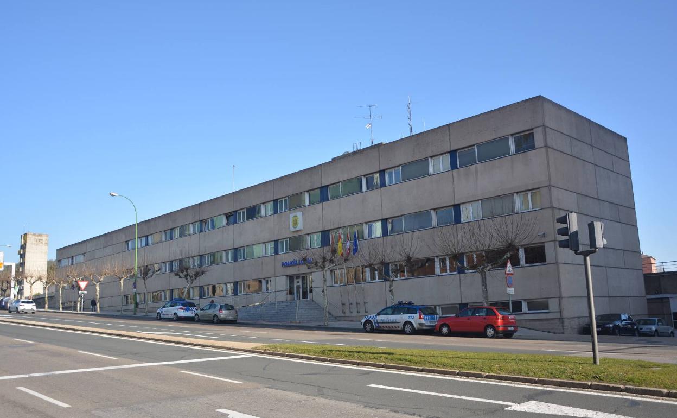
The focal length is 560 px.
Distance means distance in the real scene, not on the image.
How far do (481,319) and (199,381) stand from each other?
55.8 feet

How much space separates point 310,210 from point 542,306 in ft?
68.1

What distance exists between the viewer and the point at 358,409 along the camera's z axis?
8.58m

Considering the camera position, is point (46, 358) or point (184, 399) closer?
point (184, 399)

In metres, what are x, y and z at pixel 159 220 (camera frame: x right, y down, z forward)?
(-21.24, 1.32, 66.25)

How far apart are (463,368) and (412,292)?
24.5 meters

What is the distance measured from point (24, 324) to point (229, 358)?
23413 mm

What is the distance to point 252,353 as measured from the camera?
56.2 ft

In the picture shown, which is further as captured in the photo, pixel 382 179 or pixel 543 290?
pixel 382 179

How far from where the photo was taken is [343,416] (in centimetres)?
807

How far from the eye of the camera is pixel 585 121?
34.7m

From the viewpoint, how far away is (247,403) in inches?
360

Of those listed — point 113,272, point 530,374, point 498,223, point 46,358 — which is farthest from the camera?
point 113,272

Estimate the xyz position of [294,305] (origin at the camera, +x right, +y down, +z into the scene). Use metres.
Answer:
(-3.44, 7.58, 43.88)

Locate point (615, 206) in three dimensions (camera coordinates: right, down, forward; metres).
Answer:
(17.94, -0.16, 36.12)

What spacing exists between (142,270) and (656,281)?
48659 mm

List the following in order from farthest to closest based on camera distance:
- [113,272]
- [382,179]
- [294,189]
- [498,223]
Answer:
[113,272] → [294,189] → [382,179] → [498,223]

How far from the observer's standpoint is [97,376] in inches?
492

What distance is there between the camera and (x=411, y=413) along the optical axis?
823cm

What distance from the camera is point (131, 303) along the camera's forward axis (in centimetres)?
7062

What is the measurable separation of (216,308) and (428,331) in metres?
17.9

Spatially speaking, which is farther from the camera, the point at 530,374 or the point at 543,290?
the point at 543,290

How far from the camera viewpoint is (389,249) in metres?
37.8
